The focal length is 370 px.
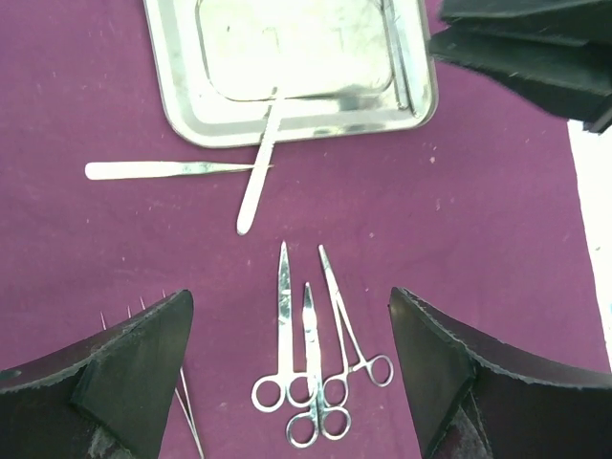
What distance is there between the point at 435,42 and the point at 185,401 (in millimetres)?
284

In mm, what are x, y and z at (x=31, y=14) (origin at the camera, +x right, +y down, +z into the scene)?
(-189, -146, 248)

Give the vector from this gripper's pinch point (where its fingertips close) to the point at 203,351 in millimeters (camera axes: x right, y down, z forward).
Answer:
(-75, 66, 134)

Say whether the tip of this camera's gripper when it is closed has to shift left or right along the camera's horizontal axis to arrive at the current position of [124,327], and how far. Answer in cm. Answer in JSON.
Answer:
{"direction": "left", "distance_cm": 4.4}

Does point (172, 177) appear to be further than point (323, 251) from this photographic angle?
No

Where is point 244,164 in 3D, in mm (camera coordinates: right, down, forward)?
(-54, -54, 297)

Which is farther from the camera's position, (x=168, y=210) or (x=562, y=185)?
(x=562, y=185)

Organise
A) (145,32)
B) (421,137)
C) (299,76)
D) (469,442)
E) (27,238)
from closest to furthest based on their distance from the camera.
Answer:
(469,442) → (27,238) → (145,32) → (299,76) → (421,137)

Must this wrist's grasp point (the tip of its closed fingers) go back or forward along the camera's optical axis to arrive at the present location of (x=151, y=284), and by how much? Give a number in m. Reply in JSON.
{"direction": "forward", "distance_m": 0.122}

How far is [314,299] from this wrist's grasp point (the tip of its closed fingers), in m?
0.170

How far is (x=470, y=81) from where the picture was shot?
0.380 metres

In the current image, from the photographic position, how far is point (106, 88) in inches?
10.36

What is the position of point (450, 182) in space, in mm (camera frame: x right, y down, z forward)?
(137, -50, 368)

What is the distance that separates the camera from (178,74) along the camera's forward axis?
27.9 cm

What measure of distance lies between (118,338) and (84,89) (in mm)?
235

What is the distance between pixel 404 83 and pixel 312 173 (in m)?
0.130

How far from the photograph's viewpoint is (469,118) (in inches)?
14.91

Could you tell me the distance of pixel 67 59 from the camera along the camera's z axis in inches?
10.04

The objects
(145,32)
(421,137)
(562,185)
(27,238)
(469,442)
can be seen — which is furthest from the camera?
(562,185)

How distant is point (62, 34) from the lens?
0.834 feet

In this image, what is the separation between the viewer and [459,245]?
371 millimetres

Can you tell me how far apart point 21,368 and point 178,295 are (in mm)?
59

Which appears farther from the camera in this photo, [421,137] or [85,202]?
[421,137]

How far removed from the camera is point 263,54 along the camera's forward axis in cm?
30.4

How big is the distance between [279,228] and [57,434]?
0.243 metres

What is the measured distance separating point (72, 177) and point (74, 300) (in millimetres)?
85

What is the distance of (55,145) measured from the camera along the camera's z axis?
25.1cm
